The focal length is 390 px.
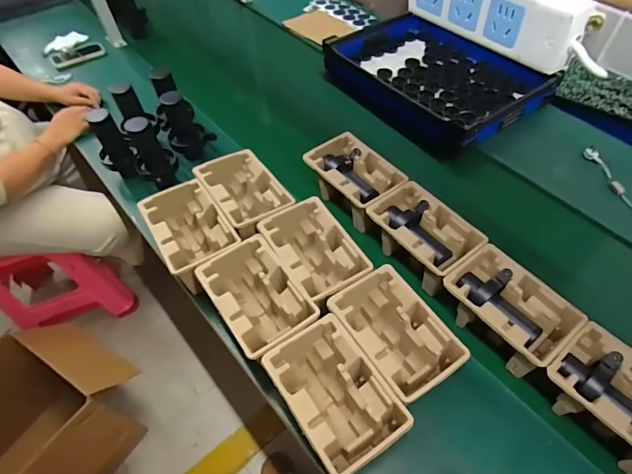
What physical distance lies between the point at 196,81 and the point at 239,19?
0.339 metres

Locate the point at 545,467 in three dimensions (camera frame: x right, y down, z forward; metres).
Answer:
(0.379, 0.379, 0.587)

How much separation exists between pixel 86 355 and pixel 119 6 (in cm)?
115.0

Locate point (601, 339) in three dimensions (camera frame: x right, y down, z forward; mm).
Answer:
(492, 176, 622)

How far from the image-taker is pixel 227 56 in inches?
71.22

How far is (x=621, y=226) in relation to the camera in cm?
90.4

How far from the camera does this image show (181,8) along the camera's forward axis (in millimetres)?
1946

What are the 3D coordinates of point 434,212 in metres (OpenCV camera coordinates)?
(0.262, -0.051, 0.843)

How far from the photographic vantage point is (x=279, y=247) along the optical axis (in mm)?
784

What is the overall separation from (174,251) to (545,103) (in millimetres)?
1170

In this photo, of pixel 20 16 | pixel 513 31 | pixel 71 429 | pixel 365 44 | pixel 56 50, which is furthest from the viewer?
pixel 20 16

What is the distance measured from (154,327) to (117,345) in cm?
14.4

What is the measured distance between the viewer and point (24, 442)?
1347 mm

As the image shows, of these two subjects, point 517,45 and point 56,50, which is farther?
point 56,50

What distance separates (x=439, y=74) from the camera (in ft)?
4.087

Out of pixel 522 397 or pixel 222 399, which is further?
pixel 222 399

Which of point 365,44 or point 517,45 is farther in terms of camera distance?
point 365,44

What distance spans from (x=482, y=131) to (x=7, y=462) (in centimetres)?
179.5

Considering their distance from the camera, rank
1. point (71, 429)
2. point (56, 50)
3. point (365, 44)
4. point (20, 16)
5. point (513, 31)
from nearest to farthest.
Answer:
1. point (513, 31)
2. point (71, 429)
3. point (365, 44)
4. point (56, 50)
5. point (20, 16)

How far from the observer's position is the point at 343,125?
1.375 m

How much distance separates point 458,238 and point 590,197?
0.447 metres

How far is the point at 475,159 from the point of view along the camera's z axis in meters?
1.061

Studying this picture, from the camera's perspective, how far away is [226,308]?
0.703m
